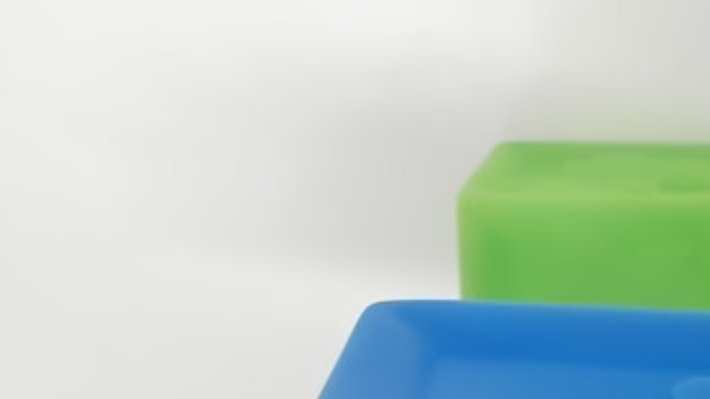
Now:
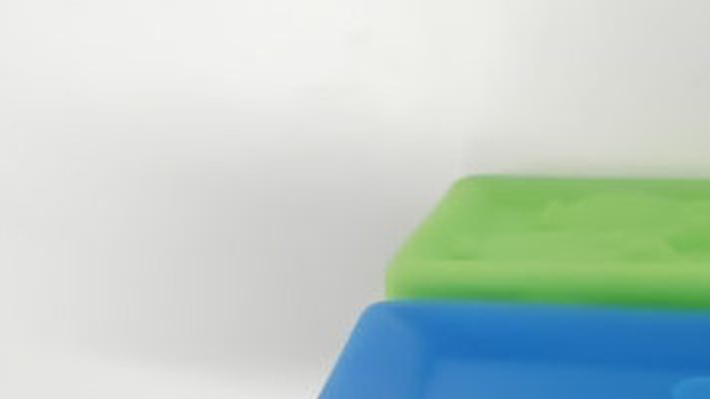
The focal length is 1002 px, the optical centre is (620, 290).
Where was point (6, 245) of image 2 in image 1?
[142, 197]
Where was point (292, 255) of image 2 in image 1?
[366, 205]
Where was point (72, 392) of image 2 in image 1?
[189, 315]
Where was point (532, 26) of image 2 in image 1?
[554, 27]
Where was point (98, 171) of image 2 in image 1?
[216, 139]
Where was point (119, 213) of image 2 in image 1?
[232, 172]
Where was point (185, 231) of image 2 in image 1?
[282, 187]
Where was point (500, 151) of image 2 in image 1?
[529, 124]
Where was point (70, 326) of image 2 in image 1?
[190, 262]
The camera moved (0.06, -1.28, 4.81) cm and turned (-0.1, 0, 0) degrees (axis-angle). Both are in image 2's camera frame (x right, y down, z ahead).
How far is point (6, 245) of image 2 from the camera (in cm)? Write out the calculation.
Match in image 1: (142, 197)
Lens distortion: small
Corrected for the turn = (142, 197) rotated by (0.1, 0, 0) degrees = (142, 195)
Disparity in x = 142 - 6 = 136 px
Pixels from centre = 142 - 620 = -478 px
Depth = (focal length * move right - pixels from centre * move ahead) / disparity = (1002 * 0.06 - (-478) * 4.81) / 136 = (60.12 - (-2299.18)) / 136 = 2359.3 / 136 = 17.3 cm
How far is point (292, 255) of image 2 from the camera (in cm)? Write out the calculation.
Match in image 1: (366, 205)
Lens distortion: small
Corrected for the turn = (366, 205) rotated by (0.1, 0, 0) degrees = (366, 203)
Disparity in x = 366 - 292 = 74 px
Pixels from centre = 366 - 620 = -254 px
Depth = (focal length * move right - pixels from centre * move ahead) / disparity = (1002 * 0.06 - (-254) * 4.81) / 74 = (60.12 - (-1221.74)) / 74 = 1281.86 / 74 = 17.3 cm
